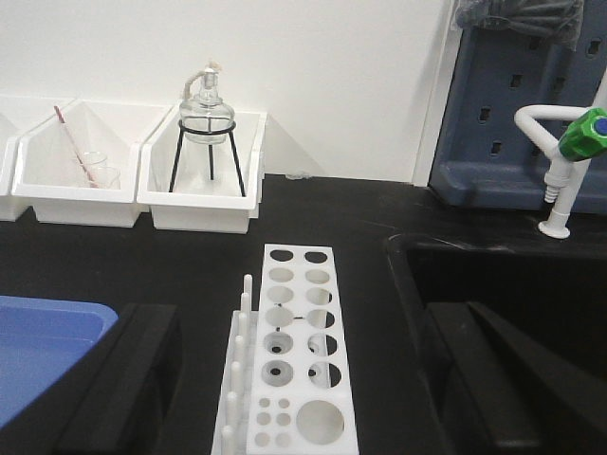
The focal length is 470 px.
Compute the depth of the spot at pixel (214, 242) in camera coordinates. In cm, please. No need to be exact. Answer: 65 centimetres
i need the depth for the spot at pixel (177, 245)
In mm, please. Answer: 631 millimetres
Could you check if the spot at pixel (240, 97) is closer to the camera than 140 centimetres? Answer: Yes
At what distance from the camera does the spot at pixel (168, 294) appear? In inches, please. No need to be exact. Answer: 22 inches
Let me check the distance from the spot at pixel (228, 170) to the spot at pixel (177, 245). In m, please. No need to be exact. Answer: 0.22 metres
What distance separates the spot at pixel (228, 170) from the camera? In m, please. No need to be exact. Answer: 0.81 metres
